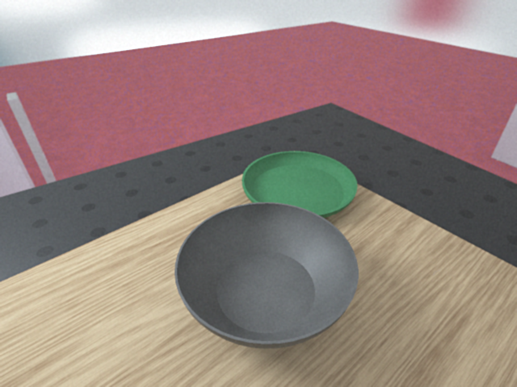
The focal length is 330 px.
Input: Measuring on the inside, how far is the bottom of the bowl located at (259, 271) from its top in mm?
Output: 38 mm
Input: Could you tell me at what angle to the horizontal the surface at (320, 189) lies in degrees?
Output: 0 degrees
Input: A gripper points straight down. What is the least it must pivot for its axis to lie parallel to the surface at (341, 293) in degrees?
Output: 36 degrees
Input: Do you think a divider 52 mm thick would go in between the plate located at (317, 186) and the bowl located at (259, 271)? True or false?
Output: False
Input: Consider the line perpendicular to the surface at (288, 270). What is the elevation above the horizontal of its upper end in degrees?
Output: 90 degrees
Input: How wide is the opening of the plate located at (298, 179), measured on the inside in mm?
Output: 133 mm
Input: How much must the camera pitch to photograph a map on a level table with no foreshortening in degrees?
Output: 53 degrees
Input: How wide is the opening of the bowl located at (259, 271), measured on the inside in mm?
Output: 138 mm
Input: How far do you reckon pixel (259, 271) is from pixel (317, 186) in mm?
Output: 157 mm
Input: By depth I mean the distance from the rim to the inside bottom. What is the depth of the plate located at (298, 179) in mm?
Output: 14 mm
